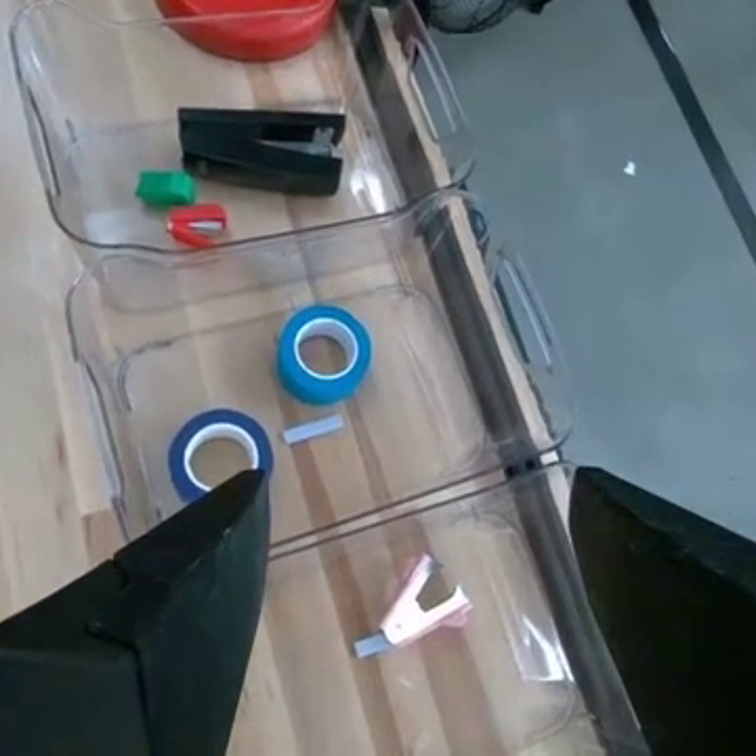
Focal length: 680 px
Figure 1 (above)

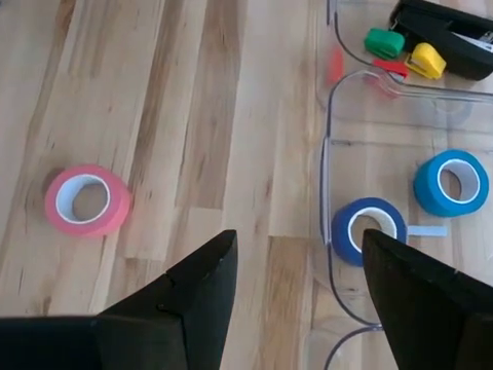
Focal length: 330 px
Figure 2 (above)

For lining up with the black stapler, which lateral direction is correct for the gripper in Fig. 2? Right.
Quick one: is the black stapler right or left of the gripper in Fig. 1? Left.
